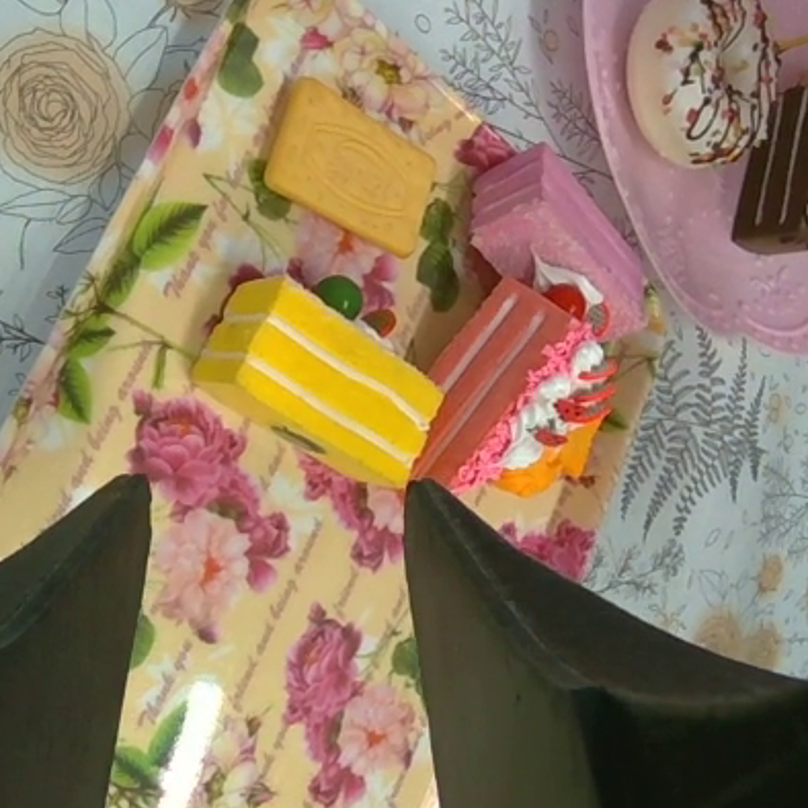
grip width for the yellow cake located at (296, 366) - 0.036 m
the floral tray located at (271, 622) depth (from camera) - 0.263 m
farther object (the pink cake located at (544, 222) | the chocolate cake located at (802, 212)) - the chocolate cake
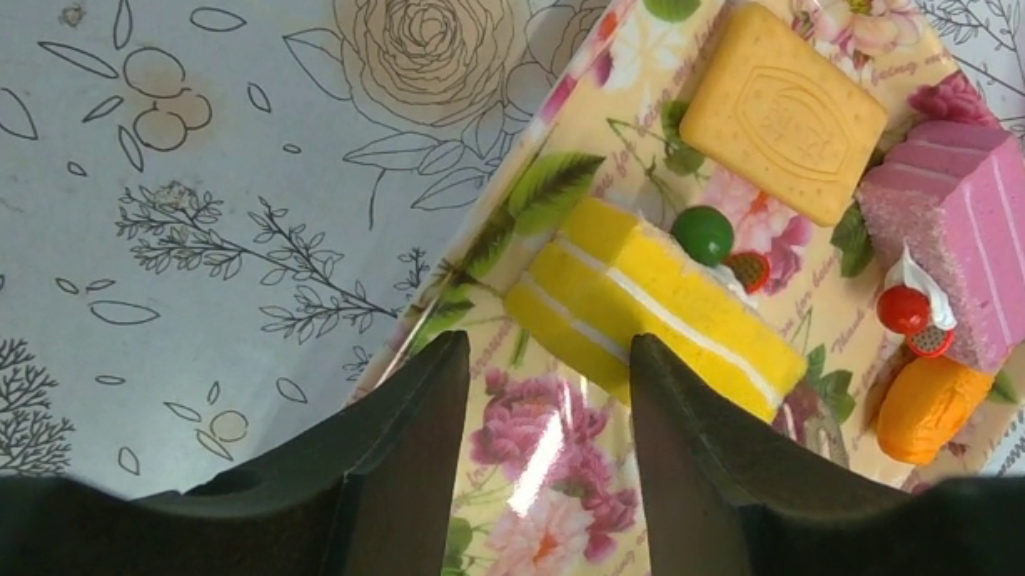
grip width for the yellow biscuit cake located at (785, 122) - 0.035 m
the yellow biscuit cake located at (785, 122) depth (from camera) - 0.172 m
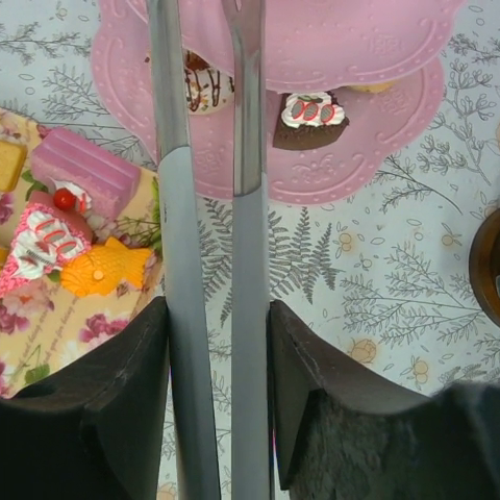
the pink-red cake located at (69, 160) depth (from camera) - 0.294 m
